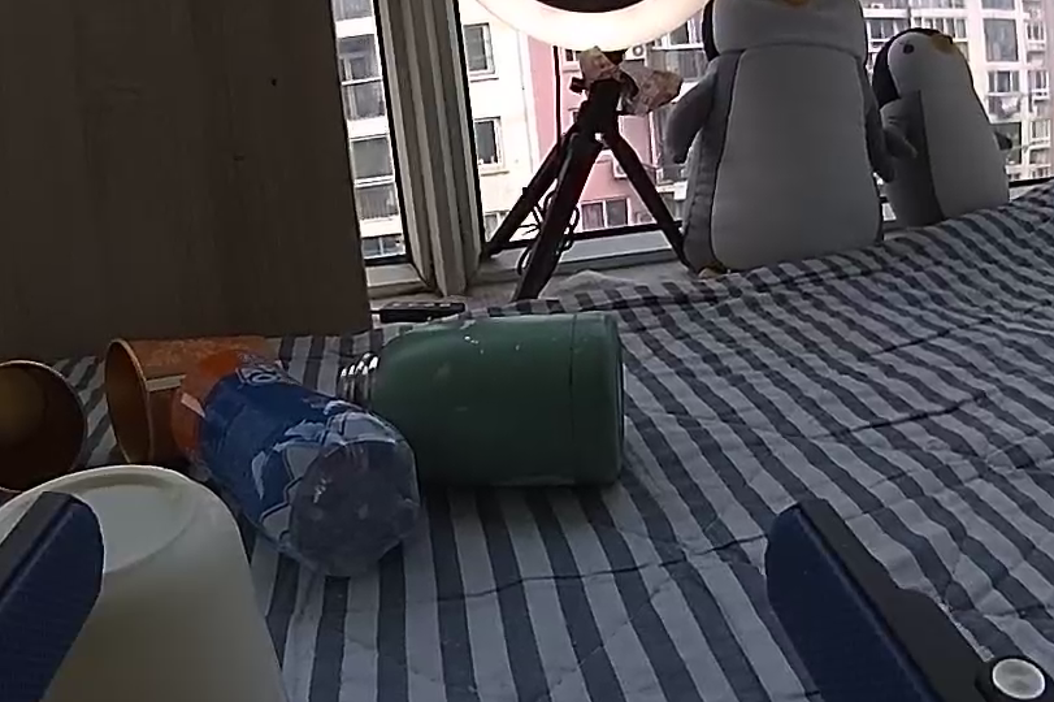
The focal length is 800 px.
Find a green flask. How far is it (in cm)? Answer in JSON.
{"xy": [516, 398], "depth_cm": 32.7}
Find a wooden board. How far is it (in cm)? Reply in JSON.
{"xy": [69, 128], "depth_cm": 60.5}
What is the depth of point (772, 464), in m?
0.33
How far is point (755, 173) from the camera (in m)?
0.62
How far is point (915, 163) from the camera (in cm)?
63.5
